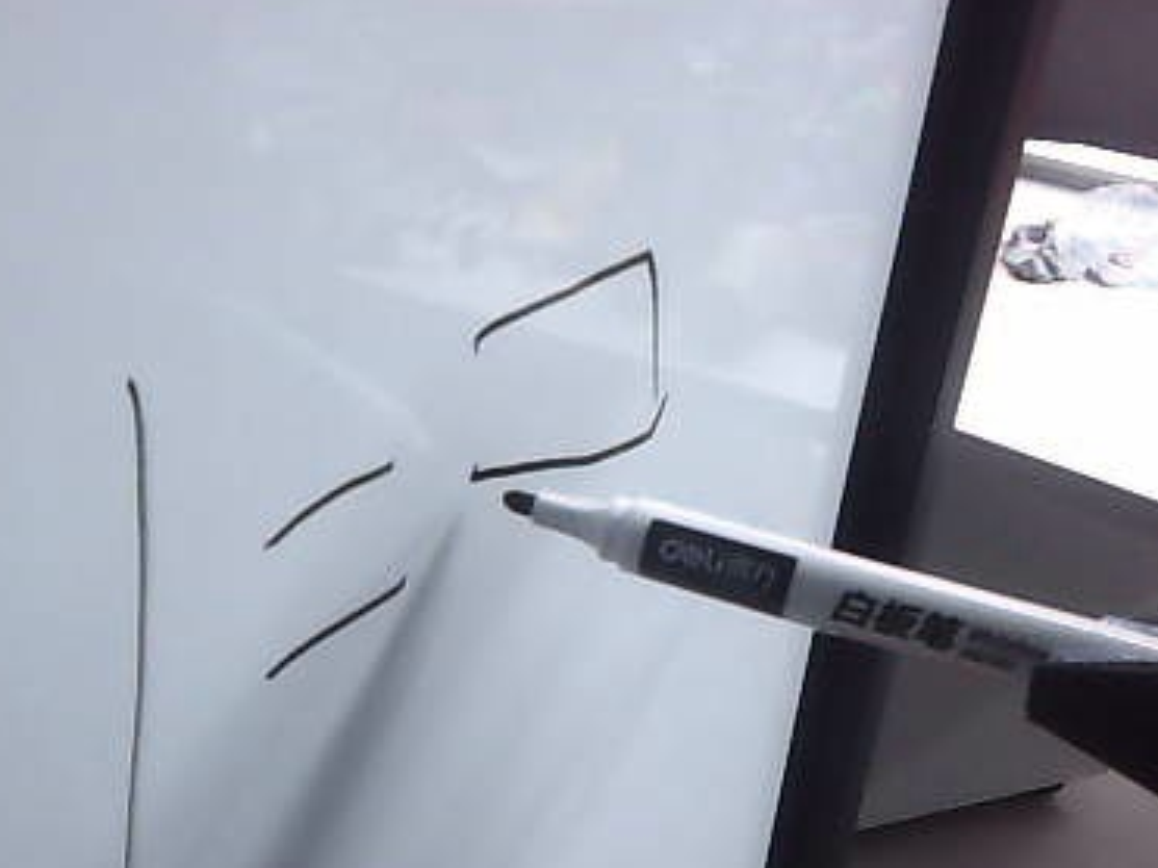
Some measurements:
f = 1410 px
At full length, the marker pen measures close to eleven centimetres.
